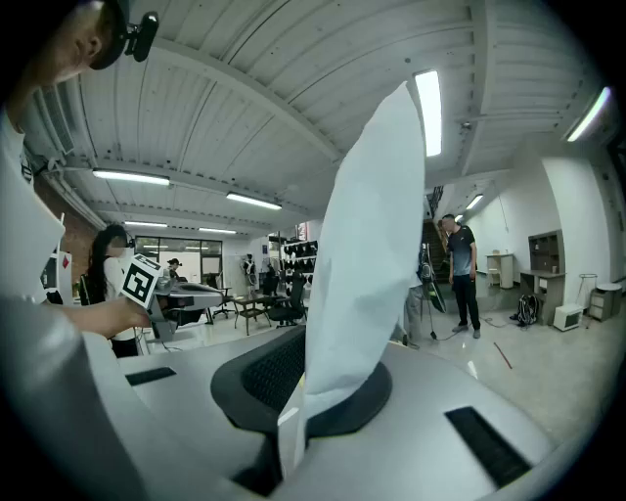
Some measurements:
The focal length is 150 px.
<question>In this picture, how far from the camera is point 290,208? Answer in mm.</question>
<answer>3819 mm</answer>
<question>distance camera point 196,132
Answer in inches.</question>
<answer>50 in</answer>
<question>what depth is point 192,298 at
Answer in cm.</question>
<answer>23 cm</answer>
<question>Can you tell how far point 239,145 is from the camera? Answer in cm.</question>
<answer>168 cm</answer>
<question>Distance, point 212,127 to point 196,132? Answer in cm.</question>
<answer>25 cm</answer>
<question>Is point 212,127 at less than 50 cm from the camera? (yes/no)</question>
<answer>no</answer>
